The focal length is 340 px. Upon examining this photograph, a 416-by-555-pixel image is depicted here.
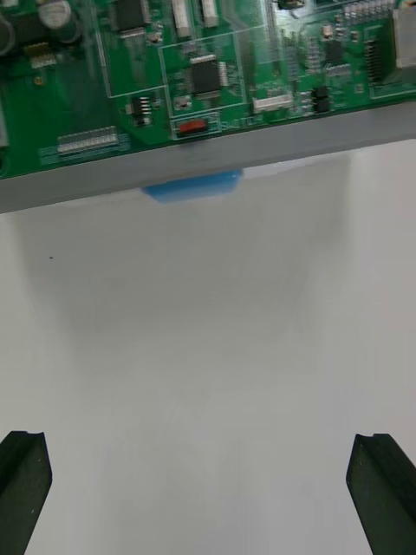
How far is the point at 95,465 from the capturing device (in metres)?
0.28

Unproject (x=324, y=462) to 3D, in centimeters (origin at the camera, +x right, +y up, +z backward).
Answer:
(9.6, -14.5, -26.6)

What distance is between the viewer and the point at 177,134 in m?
0.12

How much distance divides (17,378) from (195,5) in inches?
11.20

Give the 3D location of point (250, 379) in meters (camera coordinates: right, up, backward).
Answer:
(0.038, -0.080, -0.269)

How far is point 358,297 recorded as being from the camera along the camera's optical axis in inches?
10.02

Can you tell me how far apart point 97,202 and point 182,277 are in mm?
88

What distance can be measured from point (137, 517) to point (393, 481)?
0.28m

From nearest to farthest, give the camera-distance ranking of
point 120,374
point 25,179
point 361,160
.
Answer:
point 25,179
point 361,160
point 120,374

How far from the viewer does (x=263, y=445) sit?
27.2cm

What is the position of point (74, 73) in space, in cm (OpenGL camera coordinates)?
(-4.5, 7.2, -11.8)

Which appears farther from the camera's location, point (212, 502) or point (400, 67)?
point (212, 502)

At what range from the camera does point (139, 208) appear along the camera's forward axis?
0.865 feet

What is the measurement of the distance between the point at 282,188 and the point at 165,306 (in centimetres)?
12.6

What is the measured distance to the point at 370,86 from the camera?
112 millimetres

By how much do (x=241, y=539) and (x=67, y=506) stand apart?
14.9cm

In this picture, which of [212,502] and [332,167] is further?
[212,502]

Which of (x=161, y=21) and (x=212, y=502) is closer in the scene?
(x=161, y=21)

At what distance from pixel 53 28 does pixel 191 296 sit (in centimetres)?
18.7

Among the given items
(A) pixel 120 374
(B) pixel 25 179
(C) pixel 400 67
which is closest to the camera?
(C) pixel 400 67

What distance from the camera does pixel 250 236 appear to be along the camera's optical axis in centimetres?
25.9

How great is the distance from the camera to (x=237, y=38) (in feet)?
0.37

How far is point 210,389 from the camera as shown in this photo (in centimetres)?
27.3
